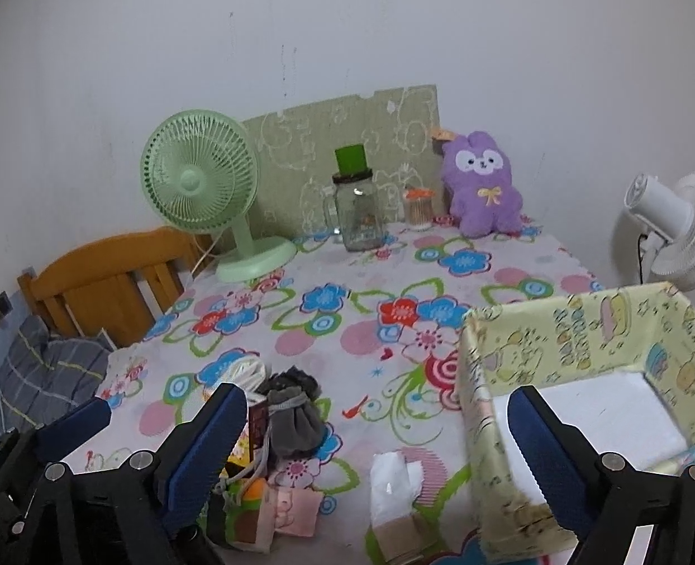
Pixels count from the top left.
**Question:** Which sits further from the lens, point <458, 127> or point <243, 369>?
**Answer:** point <458, 127>

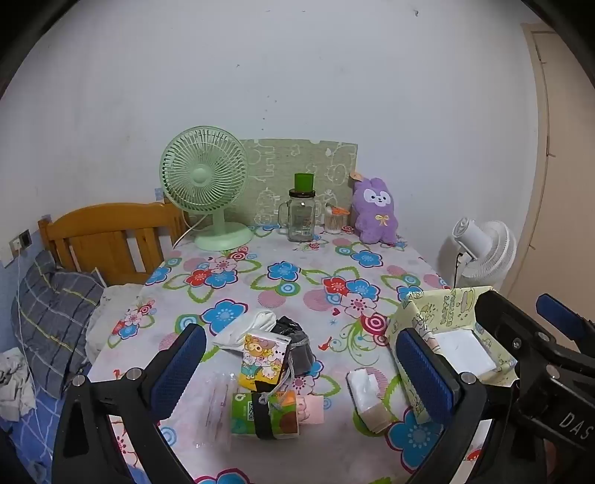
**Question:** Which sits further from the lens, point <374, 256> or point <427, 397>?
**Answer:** point <374, 256>

